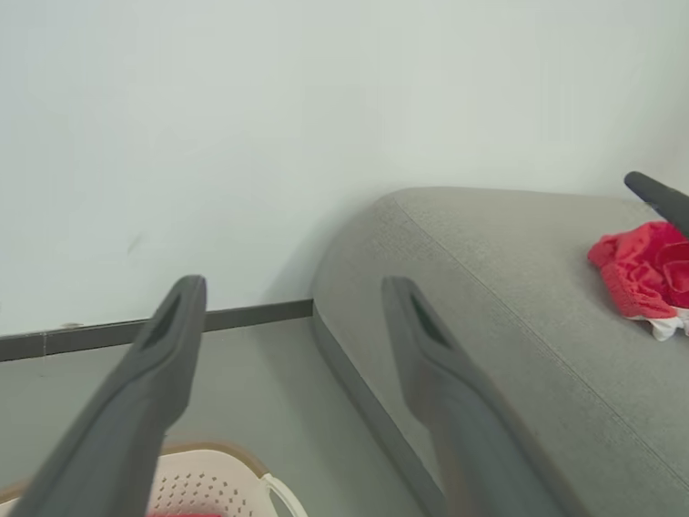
> What's the distance to pixel (601, 292) from the camera position?
A. 22 inches B. 10 inches C. 47 inches D. 5 inches
A
> Now determine: pixel (170, 61) or pixel (666, 299), which is farther from the camera?
A. pixel (170, 61) B. pixel (666, 299)
B
> What's the camera depth reading for pixel (617, 134)?
A. 19 inches B. 39 inches
B
> Distance of pixel (601, 292) relative to pixel (32, 442)?
A. 13 inches B. 19 inches C. 27 inches D. 9 inches
C
> Determine whether pixel (238, 206) is located at a distance greater than 40 inches from the camera.
A. Yes B. No
B
> What's the camera's distance to pixel (32, 442)?
A. 19 inches B. 73 inches C. 37 inches
A
